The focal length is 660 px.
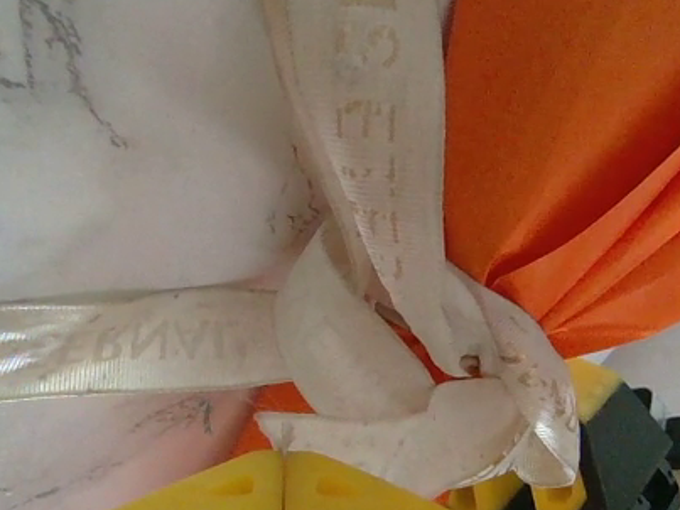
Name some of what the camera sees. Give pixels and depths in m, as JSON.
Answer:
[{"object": "cream ribbon", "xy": [366, 100], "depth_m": 0.102}, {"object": "orange paper", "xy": [633, 100], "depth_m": 0.123}]

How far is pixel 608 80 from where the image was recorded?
122 millimetres

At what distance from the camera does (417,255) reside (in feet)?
0.38

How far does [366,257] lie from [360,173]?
1.6 cm

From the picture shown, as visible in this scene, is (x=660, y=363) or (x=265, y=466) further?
(x=660, y=363)

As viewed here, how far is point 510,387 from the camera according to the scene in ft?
0.44

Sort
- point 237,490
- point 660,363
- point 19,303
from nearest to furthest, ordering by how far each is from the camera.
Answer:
point 237,490
point 19,303
point 660,363

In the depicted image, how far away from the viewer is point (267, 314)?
17.0 cm

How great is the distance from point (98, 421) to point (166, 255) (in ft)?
0.16

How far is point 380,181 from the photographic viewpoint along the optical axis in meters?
0.11

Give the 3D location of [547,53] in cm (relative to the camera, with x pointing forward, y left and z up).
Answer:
(12.7, -3.8, 3.7)

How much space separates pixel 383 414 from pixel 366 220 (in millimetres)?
37

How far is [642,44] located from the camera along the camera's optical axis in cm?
11.9

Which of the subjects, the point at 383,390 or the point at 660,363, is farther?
the point at 660,363

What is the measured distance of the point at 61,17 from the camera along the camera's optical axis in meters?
0.09

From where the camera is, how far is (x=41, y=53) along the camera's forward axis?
0.305ft

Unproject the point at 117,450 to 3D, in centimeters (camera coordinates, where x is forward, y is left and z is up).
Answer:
(16.7, 5.9, -5.1)

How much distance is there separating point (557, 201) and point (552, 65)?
0.082ft
